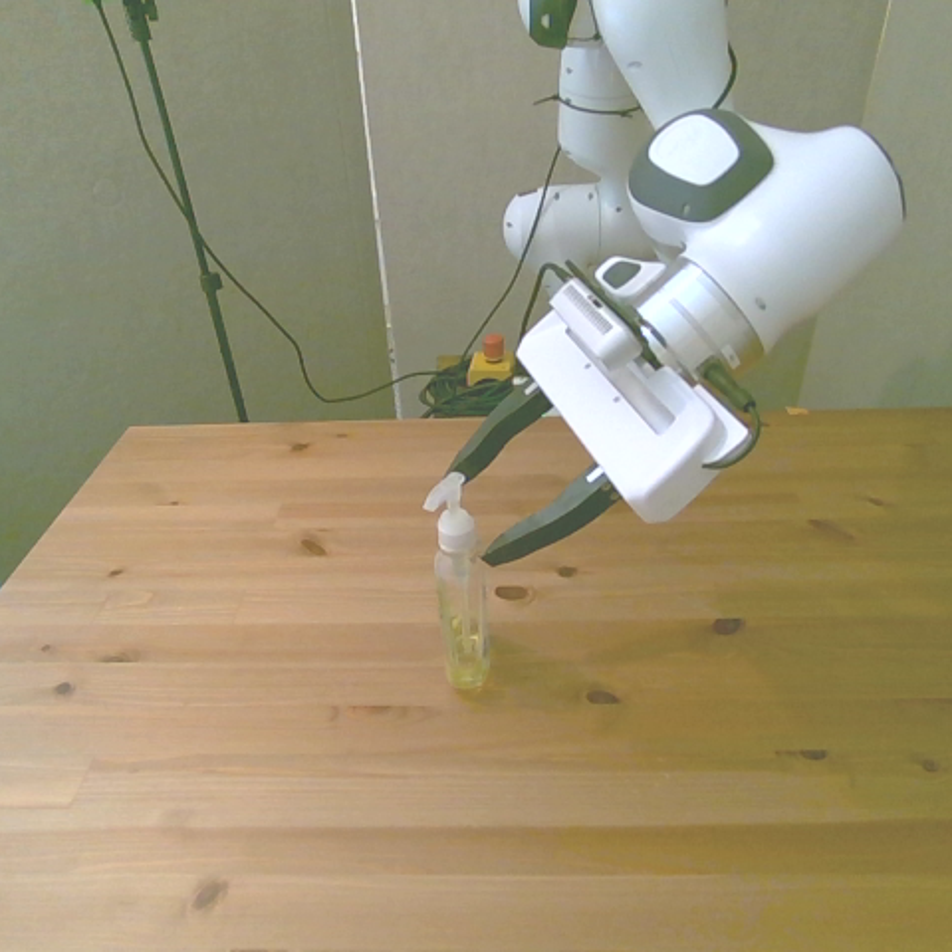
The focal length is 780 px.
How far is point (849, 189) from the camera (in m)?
0.458
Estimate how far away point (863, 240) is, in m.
0.467
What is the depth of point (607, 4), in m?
0.636
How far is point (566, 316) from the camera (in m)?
0.576
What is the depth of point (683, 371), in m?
0.492
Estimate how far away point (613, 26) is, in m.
0.642
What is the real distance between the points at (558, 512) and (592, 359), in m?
0.114
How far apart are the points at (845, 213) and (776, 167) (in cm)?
5.5
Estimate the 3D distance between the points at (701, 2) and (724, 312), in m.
0.311
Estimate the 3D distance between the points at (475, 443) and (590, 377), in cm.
10.2
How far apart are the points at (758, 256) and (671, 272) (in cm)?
5.3
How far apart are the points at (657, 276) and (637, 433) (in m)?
0.108
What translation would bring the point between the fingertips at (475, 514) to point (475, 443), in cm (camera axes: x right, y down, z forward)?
0.0, -5.2, 2.2
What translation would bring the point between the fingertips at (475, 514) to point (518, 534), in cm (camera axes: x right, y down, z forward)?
2.8, 1.1, -4.9
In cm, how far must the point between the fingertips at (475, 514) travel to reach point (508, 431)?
6.8
